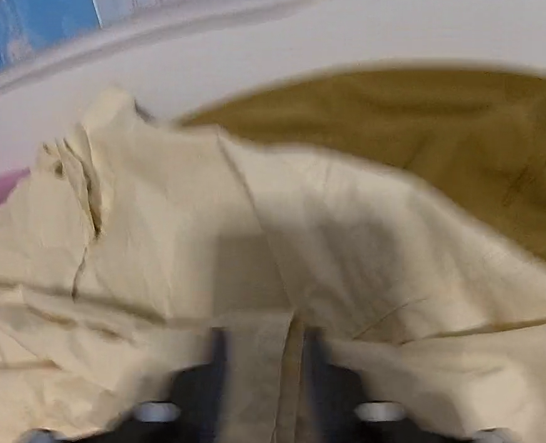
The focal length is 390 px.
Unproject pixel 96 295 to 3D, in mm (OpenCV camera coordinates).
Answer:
(-98, 40, 197)

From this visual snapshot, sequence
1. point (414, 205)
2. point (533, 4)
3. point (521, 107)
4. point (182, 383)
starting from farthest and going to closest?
point (533, 4) → point (521, 107) → point (414, 205) → point (182, 383)

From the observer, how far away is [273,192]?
5.95 inches

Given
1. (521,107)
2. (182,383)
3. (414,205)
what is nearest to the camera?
(182,383)

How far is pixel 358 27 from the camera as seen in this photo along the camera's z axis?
269 millimetres

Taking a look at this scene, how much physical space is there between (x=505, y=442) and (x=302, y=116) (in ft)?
0.672

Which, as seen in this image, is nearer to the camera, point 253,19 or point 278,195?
point 278,195

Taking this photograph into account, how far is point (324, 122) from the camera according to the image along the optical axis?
0.216 metres

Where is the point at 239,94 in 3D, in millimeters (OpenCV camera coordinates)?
(-26, -100, 292)

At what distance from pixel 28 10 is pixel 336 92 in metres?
0.262

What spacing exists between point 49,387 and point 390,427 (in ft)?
0.519

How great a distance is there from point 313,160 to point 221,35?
179 mm

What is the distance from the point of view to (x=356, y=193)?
134 mm

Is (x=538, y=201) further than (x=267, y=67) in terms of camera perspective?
No

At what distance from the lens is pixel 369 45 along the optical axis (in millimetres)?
276

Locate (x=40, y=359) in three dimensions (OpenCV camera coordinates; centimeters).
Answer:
(-11.8, 6.8, 16.1)

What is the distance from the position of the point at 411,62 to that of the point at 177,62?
185 millimetres

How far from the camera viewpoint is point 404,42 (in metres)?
0.274

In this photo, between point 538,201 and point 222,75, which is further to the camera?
point 222,75

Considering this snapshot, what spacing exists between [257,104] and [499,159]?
166 mm

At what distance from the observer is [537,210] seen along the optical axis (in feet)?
0.472

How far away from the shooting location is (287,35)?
10.70 inches

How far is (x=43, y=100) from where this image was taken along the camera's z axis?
0.280 meters
